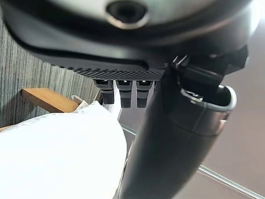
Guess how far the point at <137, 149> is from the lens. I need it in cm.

6.5

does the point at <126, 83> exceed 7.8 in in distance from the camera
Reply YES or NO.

NO

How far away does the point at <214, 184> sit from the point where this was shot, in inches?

33.6

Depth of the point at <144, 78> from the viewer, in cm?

8.9

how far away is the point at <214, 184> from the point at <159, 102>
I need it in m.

1.117

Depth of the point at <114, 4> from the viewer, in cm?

4.5

